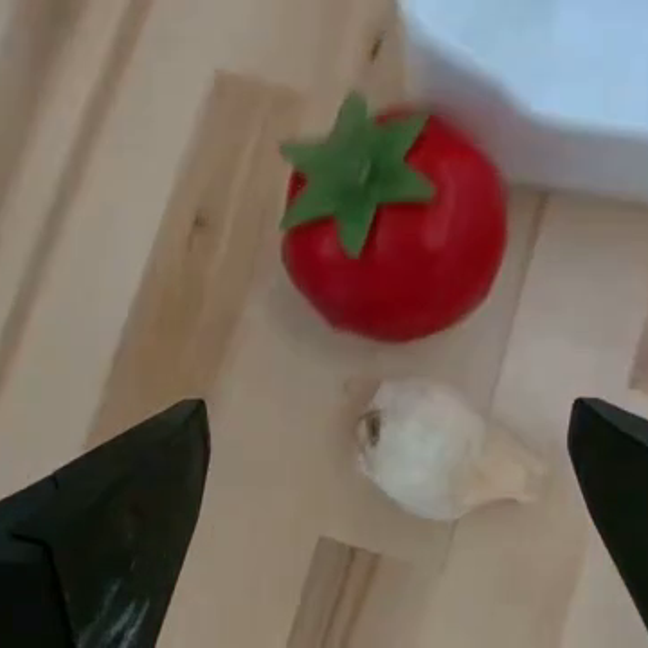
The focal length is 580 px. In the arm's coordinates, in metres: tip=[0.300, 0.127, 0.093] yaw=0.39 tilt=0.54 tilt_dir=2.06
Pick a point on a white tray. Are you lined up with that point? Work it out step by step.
White tray: at (618, 108)
Going straight down, the gripper lands at: (384, 428)
Gap right in the picture ~ 0.087 m
Gap up in the picture ~ 0.116 m
Picture right, in the arm's axes = (cos(yaw), sin(yaw)) = (cos(0.39), sin(0.39)) = (0.925, 0.380)
Picture up, in the arm's axes = (-sin(yaw), cos(yaw)) = (-0.380, 0.925)
Move = gap right * picture right + gap up * picture up = 0.087 * (0.925, 0.380) + 0.116 * (-0.380, 0.925) = (0.036, 0.140) m
New position = tip + move = (0.300, 0.127) + (0.036, 0.140) = (0.336, 0.267) m
Length of the move = sqrt(0.036**2 + 0.140**2) = 0.145 m
Lined up (within 0.02 m)? 0.145 >= 0.02, so no
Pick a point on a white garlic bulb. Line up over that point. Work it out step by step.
White garlic bulb: at (443, 449)
Going straight down, the gripper lands at: (384, 428)
Gap right in the picture ~ 0.017 m
Gap up in the picture ~ -0.006 m
Picture right, in the arm's axes = (cos(yaw), sin(yaw)) = (cos(0.39), sin(0.39)) = (0.925, 0.380)
Picture up, in the arm's axes = (-sin(yaw), cos(yaw)) = (-0.380, 0.925)
Move = gap right * picture right + gap up * picture up = 0.017 * (0.925, 0.380) + (-0.006) * (-0.380, 0.925) = (0.018, 0.001) m
New position = tip + move = (0.300, 0.127) + (0.018, 0.001) = (0.318, 0.128) m
Length of the move = sqrt(0.018**2 + 0.001**2) = 0.018 m
Lined up to begin with (within 0.02 m)? 0.018 < 0.02, so yes
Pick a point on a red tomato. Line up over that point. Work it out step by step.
Red tomato: at (395, 220)
Going straight down, the gripper lands at: (384, 428)
Gap right in the picture ~ 0.003 m
Gap up in the picture ~ 0.052 m
Picture right, in the arm's axes = (cos(yaw), sin(yaw)) = (cos(0.39), sin(0.39)) = (0.925, 0.380)
Picture up, in the arm's axes = (-sin(yaw), cos(yaw)) = (-0.380, 0.925)
Move = gap right * picture right + gap up * picture up = 0.003 * (0.925, 0.380) + 0.052 * (-0.380, 0.925) = (-0.017, 0.049) m
New position = tip + move = (0.300, 0.127) + (-0.017, 0.049) = (0.283, 0.176) m
Length of the move = sqrt((-0.017)**2 + 0.049**2) = 0.052 m
Lined up to begin with (within 0.02 m)? 0.052 >= 0.02, so no
